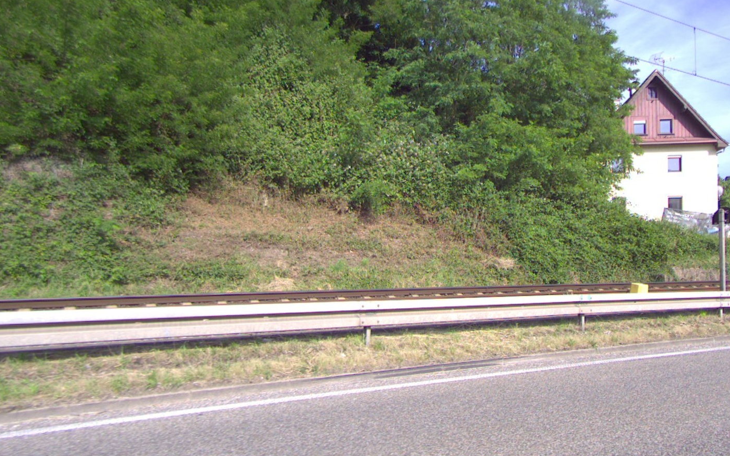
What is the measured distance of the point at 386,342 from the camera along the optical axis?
6.43m

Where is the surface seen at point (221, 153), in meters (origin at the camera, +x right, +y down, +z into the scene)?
(-4.80, -2.40, 17.60)

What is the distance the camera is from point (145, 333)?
5752mm

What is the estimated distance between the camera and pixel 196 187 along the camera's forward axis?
1639cm

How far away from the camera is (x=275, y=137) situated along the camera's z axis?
60.4 ft

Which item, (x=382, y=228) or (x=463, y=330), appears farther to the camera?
(x=382, y=228)

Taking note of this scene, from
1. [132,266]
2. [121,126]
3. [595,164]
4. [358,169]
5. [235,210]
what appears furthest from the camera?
[595,164]

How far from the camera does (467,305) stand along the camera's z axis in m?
7.21

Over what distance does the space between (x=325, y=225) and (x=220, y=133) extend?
14.1 ft

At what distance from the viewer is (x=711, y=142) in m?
34.9

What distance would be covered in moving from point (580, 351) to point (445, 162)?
1346 centimetres

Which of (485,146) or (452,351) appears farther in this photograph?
(485,146)

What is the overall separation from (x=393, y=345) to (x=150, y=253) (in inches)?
353

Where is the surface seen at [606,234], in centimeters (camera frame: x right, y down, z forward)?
(984, 25, 2038)

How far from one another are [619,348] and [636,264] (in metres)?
13.9

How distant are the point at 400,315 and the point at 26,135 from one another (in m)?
11.4

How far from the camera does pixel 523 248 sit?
17716mm

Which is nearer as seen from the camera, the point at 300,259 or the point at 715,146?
the point at 300,259

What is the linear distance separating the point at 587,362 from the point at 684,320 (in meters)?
4.06

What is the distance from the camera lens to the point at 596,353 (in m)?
7.12

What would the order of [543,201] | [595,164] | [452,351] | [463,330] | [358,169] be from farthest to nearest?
[595,164]
[543,201]
[358,169]
[463,330]
[452,351]

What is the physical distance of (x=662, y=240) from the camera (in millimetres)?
19339

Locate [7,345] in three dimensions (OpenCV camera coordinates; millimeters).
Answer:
(-3493, 1107, 5106)
